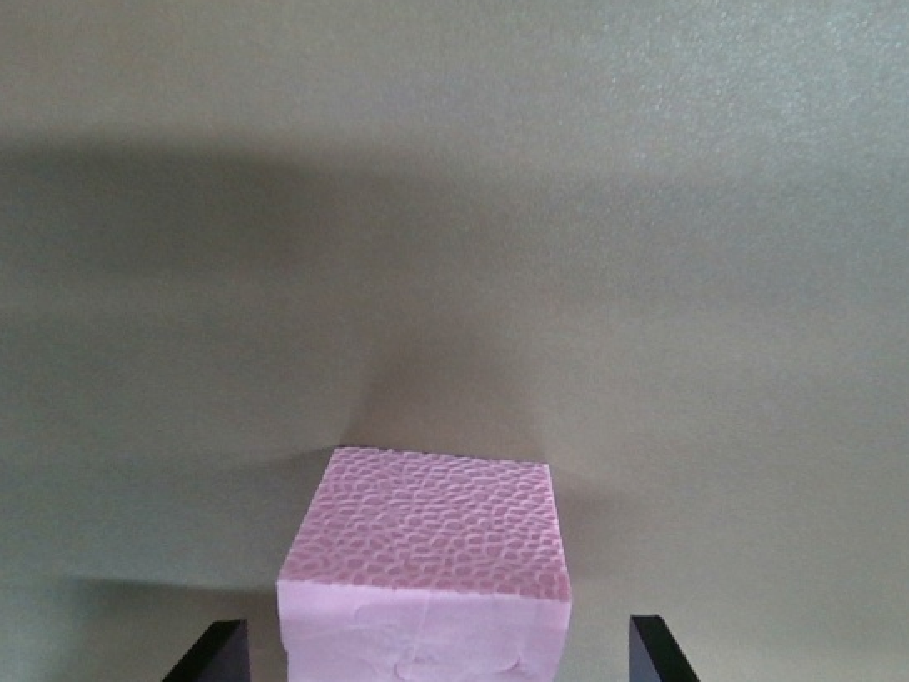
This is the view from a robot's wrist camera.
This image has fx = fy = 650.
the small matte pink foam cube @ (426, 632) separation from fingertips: 36 mm
